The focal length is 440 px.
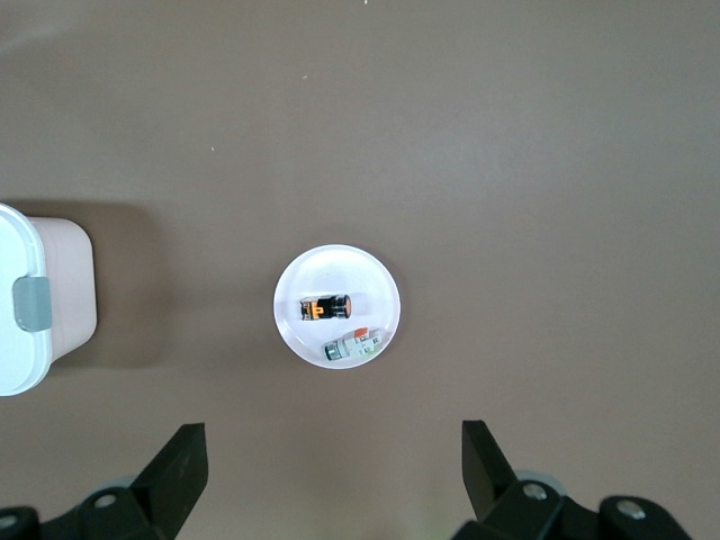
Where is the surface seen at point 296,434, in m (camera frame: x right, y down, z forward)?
(-0.104, 0.257, 0.684)

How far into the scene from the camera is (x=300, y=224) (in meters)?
0.639

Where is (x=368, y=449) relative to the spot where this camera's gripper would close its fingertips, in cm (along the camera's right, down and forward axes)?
(2.0, 21.9, 51.8)

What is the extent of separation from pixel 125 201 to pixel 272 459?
18.07 inches

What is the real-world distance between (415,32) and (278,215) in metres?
0.319

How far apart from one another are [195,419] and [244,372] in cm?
11.5

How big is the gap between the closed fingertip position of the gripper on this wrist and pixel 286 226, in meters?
0.504

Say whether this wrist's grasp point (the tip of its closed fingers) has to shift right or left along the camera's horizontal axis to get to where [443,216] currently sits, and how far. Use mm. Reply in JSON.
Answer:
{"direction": "right", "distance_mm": 128}

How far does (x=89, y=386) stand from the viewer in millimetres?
691

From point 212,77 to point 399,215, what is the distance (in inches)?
13.11

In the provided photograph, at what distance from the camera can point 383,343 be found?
638 millimetres

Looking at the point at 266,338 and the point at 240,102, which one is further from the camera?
the point at 266,338

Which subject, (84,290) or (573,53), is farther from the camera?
(84,290)

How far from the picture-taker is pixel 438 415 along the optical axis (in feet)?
2.192

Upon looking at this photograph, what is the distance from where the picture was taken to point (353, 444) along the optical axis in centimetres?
68.2

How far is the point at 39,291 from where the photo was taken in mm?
510

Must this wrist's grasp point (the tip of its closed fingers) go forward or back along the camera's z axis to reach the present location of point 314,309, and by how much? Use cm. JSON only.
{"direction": "forward", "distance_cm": 44.8}

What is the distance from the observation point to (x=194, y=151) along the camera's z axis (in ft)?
2.075

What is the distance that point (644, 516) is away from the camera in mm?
91

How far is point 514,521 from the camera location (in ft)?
0.307

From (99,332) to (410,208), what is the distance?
51.8cm

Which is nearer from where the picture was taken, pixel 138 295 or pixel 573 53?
pixel 573 53

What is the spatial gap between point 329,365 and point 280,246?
0.621ft

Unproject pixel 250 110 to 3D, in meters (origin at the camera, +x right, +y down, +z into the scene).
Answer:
(-0.160, -0.230, 0.620)

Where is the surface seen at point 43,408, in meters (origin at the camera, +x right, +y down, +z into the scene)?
(-0.519, 0.223, 0.701)
